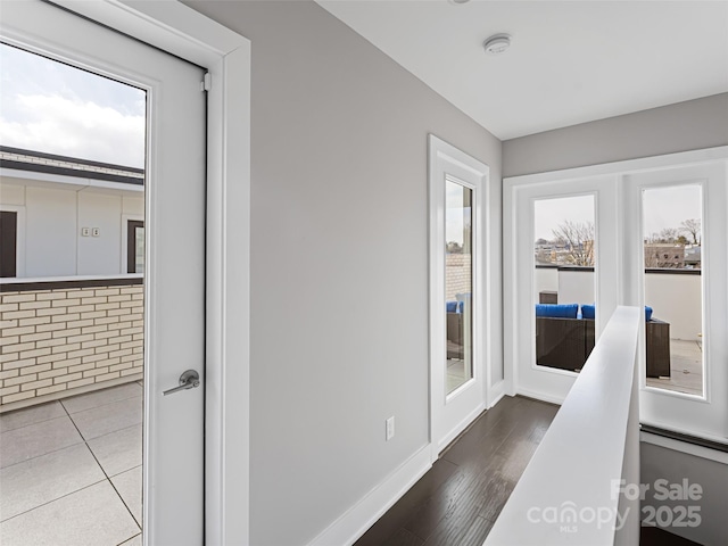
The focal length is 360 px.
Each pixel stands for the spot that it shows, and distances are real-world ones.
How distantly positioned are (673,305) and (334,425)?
281 cm

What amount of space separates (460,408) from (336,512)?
4.80 feet

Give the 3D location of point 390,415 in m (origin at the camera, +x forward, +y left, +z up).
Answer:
(2.10, -0.16, -0.83)

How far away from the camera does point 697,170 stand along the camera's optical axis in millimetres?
2674

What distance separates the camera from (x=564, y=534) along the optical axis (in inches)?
17.2

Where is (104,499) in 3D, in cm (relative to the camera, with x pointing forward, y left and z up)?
(117, 84, -74)

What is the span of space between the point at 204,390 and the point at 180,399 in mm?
85

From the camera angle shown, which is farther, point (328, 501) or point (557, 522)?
point (328, 501)

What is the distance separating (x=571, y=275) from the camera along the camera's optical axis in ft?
10.8

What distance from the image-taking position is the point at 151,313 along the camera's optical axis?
47.4 inches

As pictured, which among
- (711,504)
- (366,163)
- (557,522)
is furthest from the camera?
(711,504)

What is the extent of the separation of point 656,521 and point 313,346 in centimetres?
290

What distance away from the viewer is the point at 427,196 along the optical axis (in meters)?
2.40

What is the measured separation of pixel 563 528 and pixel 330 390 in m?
1.35

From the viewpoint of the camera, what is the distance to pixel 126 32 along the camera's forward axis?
1.12 m

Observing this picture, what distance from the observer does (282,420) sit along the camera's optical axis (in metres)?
1.49

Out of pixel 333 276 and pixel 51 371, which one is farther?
pixel 333 276

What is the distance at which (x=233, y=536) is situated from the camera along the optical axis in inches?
51.4

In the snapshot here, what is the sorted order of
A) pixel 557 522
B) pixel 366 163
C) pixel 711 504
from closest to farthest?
pixel 557 522 → pixel 366 163 → pixel 711 504

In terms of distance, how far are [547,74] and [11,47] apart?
2566mm

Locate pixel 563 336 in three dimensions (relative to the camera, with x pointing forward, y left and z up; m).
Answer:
(3.35, -1.85, -0.59)

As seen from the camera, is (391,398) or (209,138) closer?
(209,138)

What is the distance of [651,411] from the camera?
2867 mm
